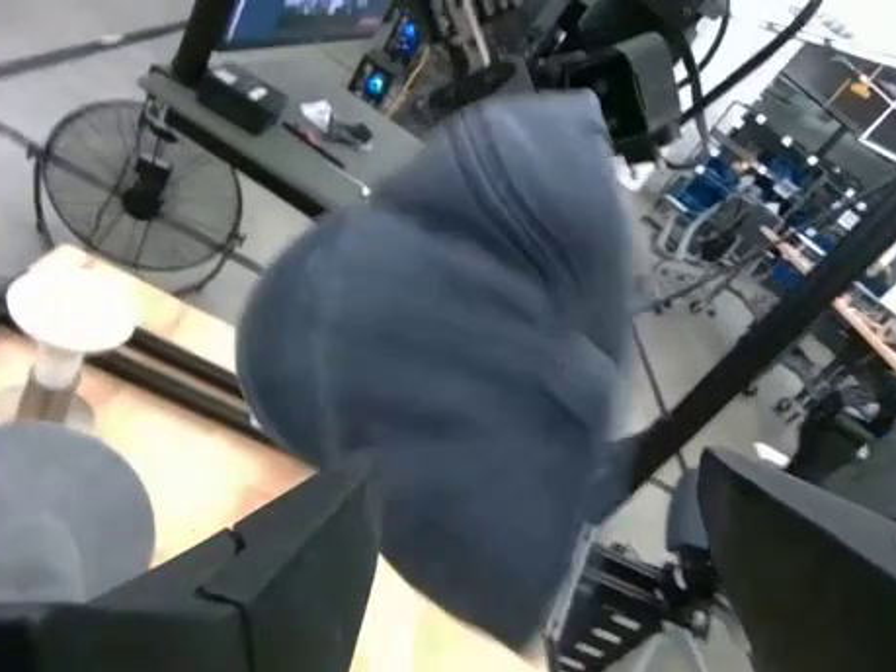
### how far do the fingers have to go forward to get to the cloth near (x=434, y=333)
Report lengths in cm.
7.9 cm.

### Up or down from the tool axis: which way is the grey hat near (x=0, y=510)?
Go down.

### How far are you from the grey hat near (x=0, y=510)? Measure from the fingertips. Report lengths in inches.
12.5 in away.

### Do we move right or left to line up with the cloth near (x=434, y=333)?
From what I can see, left.

